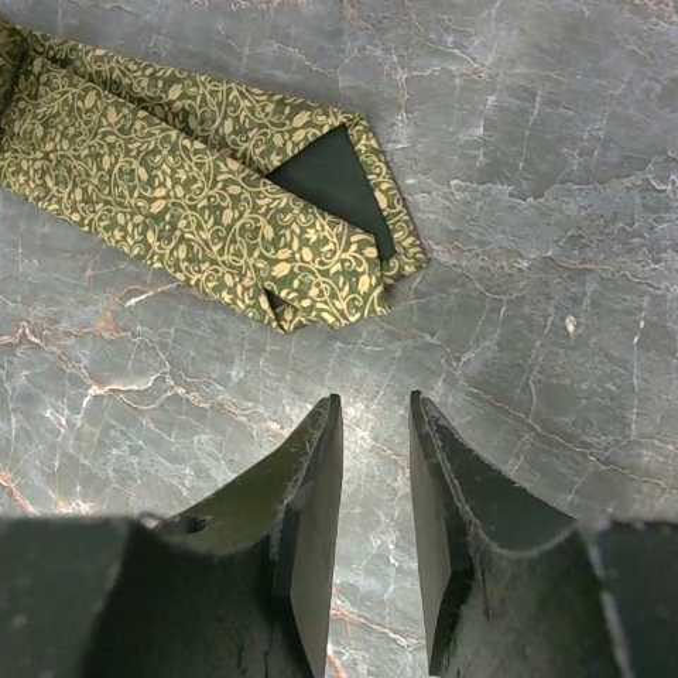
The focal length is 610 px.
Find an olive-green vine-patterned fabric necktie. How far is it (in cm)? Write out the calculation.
Location: (219, 175)
Opposite edges: (140, 259), (196, 74)
Size in pixels = √((196 - 140)² + (259 - 74)²) = 193 px
True size ≈ 7.3 cm
Depth = focal length × true size / size in pixels = 610 × 7.3 / 193 = 23.1 cm
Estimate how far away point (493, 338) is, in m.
0.196
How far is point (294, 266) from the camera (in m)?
0.208
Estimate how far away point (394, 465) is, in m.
0.206
